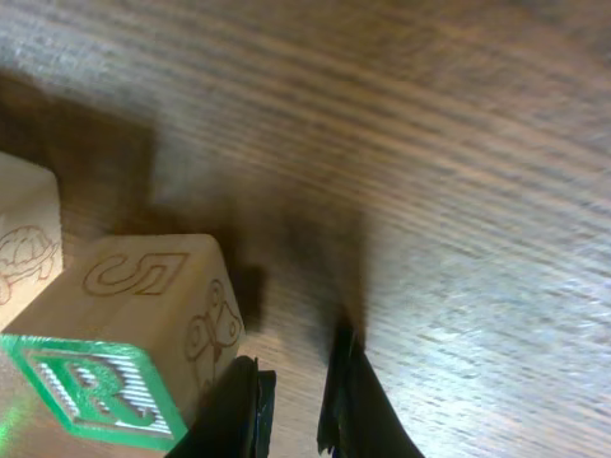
Question: Checking: how far is the point at (591, 300) from my camera right now? Report lengths in millimeters. Roughly is fine.
Answer: 78 mm.

Question: Please determine how far apart the point at (176, 51) and the point at (359, 223) are. Report lengths in millimeters. Roughly is fine.
Answer: 43 mm.

Question: what is distance of the point at (359, 223) to the camera
Report lengths in millimeters. Roughly is fine.
Answer: 77 mm.

